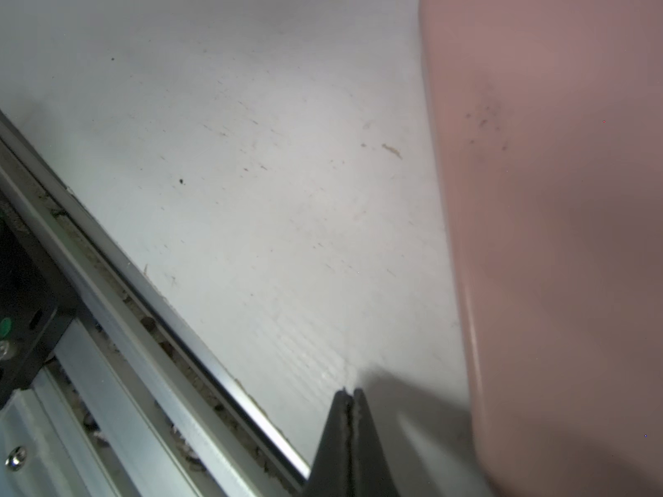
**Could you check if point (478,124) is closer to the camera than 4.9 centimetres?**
Nope

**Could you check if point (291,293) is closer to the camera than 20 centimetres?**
Yep

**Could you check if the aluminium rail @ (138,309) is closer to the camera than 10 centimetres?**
Nope

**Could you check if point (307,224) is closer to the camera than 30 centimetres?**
Yep

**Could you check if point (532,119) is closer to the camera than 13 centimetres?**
Yep

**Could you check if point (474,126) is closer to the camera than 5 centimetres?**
Nope

